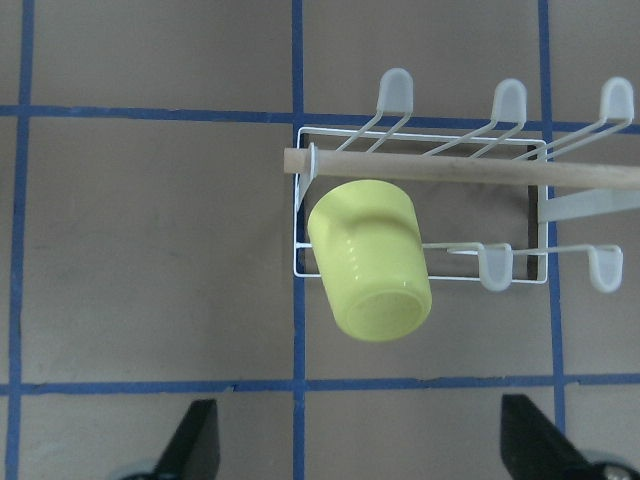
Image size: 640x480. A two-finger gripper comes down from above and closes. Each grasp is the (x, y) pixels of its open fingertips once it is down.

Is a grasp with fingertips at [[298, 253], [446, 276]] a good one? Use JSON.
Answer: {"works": true}

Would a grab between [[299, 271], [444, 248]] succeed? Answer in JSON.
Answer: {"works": true}

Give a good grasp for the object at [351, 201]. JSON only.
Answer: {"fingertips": [[304, 259], [439, 255]]}

